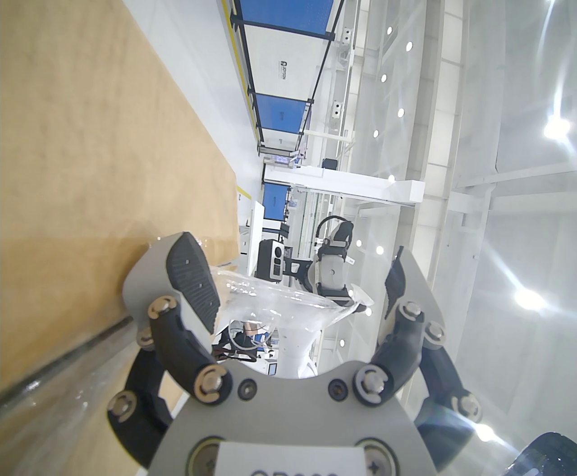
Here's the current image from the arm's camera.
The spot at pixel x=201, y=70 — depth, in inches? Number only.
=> 68.3
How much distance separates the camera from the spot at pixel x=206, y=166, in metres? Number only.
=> 0.169
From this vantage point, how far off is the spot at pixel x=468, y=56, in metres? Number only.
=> 4.286
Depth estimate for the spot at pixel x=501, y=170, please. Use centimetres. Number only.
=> 376.2
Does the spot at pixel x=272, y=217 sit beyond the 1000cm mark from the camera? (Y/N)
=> N
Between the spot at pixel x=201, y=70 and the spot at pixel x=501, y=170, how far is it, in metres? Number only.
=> 5.054
